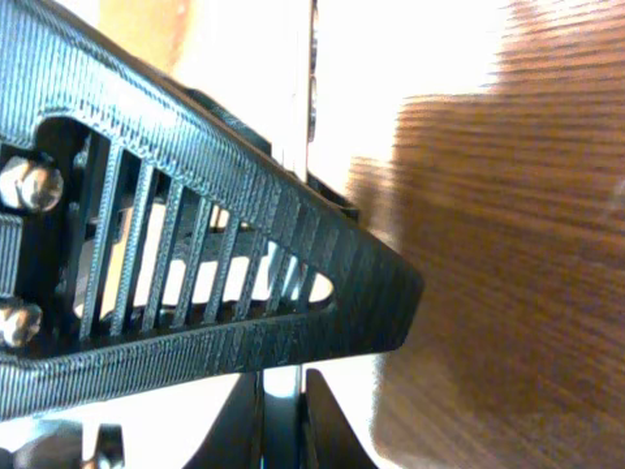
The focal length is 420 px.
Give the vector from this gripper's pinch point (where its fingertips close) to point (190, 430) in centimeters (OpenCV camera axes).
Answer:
(-7.9, 10.4, 19.8)

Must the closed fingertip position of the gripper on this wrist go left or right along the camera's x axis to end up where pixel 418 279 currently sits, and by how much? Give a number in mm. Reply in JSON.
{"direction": "right", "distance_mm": 25}

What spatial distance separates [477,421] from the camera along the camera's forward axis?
0.109 m

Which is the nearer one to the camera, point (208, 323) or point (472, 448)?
point (208, 323)

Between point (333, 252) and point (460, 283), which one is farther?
point (460, 283)

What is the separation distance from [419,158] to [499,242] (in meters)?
0.042

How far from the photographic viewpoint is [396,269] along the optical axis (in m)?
0.073

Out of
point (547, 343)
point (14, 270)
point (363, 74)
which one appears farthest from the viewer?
point (363, 74)

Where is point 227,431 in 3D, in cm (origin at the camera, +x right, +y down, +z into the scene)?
(-1.3, 3.0, 6.4)

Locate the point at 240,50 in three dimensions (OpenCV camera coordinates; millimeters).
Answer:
(-59, -149, 337)

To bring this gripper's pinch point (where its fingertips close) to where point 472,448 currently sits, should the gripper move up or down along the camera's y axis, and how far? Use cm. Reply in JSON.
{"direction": "down", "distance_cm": 1.9}

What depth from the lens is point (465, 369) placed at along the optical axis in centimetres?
11.4

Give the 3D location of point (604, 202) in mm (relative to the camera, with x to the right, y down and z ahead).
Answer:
(61, -7, 92)

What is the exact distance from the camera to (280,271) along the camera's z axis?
2.81 inches

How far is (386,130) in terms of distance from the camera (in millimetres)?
159

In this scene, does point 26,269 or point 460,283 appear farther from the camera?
point 460,283

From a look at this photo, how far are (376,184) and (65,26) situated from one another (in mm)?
123

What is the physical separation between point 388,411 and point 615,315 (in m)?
0.073

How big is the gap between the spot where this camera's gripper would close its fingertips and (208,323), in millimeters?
35

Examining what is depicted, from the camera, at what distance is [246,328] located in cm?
6.8

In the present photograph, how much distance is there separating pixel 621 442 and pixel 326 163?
14.1cm

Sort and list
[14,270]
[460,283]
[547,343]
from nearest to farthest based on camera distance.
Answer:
1. [14,270]
2. [547,343]
3. [460,283]

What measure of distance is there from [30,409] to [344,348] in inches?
1.97

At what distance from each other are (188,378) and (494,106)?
105 millimetres

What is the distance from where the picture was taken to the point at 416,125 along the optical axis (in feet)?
0.478

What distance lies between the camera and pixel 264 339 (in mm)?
70

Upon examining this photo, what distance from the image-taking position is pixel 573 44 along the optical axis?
0.338 feet
